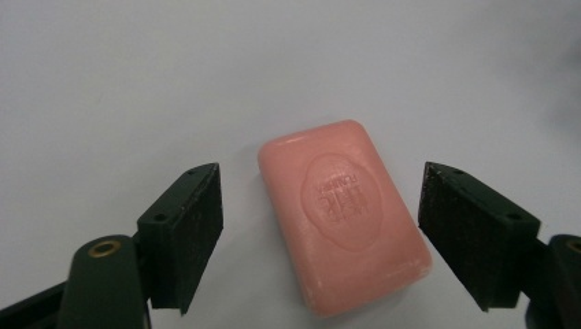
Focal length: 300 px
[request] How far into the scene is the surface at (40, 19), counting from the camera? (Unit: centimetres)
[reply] 20.0 cm
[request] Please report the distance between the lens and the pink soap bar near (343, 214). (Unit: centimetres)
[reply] 12.0 cm
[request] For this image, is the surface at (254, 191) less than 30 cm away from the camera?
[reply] yes
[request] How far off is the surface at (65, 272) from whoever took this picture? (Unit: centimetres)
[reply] 13.4 cm
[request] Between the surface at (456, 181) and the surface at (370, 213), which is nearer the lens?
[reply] the surface at (456, 181)
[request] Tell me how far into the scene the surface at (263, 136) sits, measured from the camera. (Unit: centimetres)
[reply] 16.8 cm
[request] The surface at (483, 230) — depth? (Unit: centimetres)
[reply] 7.2 cm
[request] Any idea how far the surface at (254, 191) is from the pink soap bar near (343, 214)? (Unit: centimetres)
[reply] 5.2 cm
